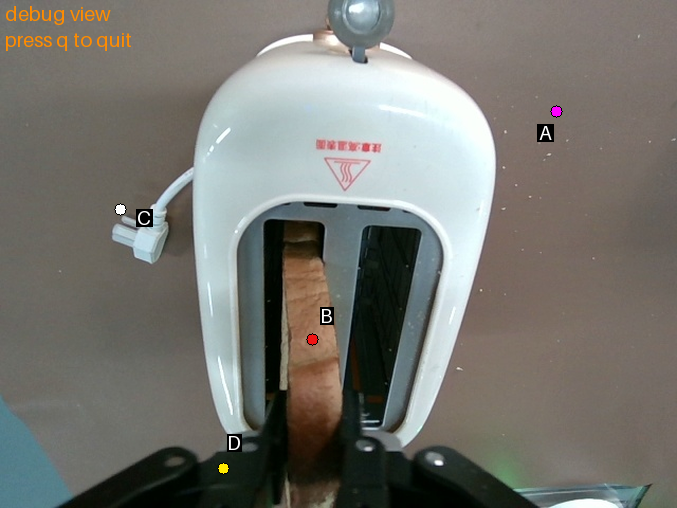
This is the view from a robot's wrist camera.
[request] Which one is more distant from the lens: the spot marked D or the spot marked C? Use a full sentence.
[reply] Checking the spot marked D against the spot marked C, the farther from the camera turns out to be the spot marked C.
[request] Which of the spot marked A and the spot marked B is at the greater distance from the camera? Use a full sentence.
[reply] From the camera's viewpoint, the farther of the spot marked A and the spot marked B is the spot marked A.
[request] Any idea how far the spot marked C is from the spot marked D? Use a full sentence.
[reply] The spot marked C and the spot marked D are 27.8 cm apart.
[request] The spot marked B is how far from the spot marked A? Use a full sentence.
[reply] Between the spot marked A and the spot marked B, the distance is 27.5 cm.
